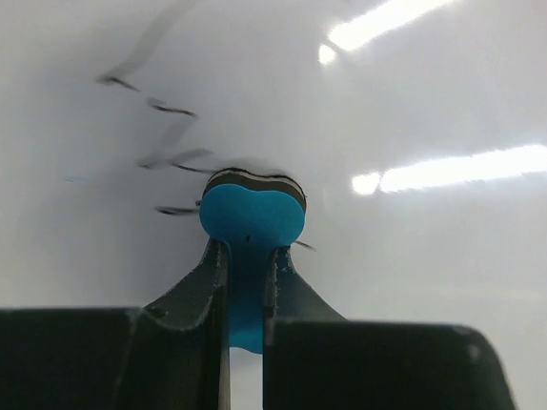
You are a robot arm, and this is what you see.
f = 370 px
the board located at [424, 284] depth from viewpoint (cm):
16.3
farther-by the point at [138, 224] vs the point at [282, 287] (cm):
5.7
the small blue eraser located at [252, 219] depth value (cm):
12.6
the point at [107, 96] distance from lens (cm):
12.8
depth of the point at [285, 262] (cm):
11.7
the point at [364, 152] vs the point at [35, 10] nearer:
point at [35, 10]
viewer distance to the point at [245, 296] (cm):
13.3
